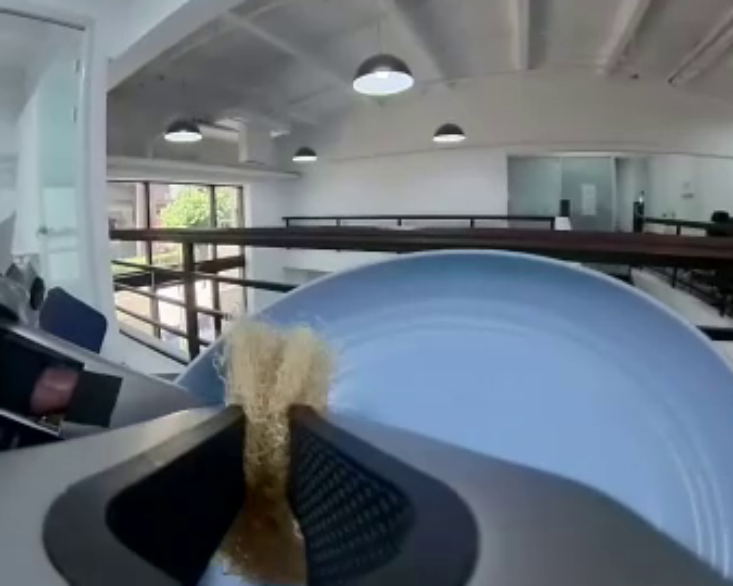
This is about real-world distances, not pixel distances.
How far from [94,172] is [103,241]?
0.46 m

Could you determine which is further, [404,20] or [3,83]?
[404,20]

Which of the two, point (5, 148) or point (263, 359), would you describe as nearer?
point (263, 359)

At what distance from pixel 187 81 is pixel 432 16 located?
3958mm

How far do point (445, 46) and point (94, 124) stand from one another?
5168 mm

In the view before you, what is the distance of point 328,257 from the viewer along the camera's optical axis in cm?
691.5

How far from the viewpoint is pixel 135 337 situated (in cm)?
189.1

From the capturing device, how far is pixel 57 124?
1.30 meters

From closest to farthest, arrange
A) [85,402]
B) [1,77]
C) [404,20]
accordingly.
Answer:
[85,402] → [1,77] → [404,20]

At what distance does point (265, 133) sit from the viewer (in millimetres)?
4891

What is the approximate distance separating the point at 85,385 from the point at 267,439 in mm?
74

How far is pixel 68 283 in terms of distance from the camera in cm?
165.6

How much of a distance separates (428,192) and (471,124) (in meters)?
1.49

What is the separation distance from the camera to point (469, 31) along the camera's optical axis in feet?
13.24

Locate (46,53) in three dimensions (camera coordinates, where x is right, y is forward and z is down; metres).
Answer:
(-1.929, 1.073, -1.509)

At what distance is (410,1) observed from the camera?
10.663 feet

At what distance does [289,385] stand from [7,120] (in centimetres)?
258.1

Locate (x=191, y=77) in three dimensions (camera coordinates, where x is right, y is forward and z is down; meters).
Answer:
(-2.649, 4.035, -3.485)

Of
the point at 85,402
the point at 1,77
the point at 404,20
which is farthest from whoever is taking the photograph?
the point at 404,20

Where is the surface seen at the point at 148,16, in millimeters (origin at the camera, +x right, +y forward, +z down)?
(-1177, 1210, -1621)

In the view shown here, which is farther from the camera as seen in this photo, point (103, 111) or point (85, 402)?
point (103, 111)

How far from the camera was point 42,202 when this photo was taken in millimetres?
1416

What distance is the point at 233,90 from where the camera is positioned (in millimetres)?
4937
